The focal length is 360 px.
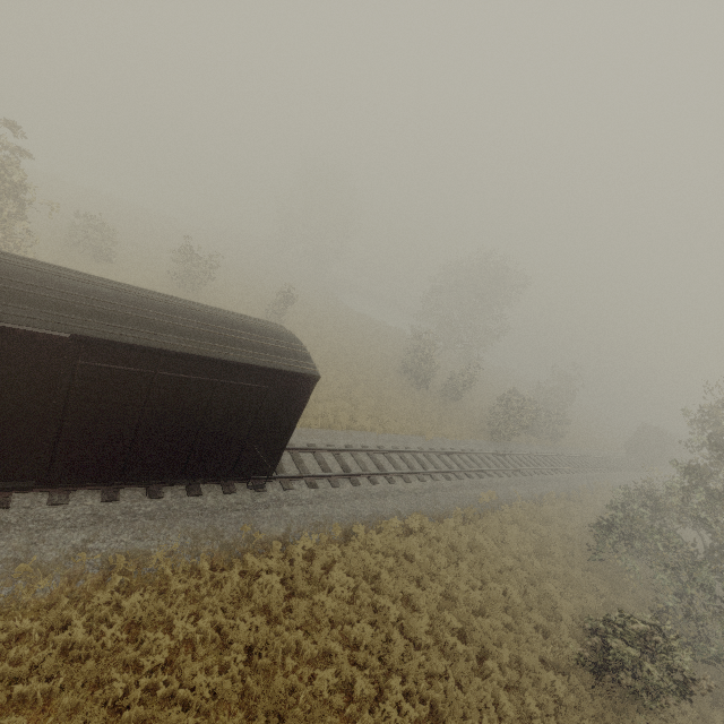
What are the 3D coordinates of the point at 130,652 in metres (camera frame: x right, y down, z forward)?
(-4.61, 5.79, 7.22)

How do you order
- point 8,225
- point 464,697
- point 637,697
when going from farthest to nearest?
point 8,225 > point 637,697 > point 464,697

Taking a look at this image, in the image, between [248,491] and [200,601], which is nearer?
[200,601]

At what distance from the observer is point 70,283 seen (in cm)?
766

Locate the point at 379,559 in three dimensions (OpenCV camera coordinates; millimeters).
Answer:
(589, 6629, 12156)

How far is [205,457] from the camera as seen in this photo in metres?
9.48

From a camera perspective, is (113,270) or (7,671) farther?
(113,270)

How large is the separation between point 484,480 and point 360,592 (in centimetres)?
1205

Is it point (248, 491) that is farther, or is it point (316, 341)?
point (316, 341)

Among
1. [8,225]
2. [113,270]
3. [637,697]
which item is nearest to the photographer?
[637,697]

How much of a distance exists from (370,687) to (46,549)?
7968 millimetres

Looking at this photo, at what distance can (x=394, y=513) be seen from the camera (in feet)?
47.5

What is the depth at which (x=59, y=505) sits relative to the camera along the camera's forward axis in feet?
28.2

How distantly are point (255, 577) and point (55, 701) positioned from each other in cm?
432

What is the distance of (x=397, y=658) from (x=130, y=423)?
886cm

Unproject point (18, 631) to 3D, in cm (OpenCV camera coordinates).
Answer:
(-646, 507, 681)

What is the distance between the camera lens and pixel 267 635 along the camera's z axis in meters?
8.27

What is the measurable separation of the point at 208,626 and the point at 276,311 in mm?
23158
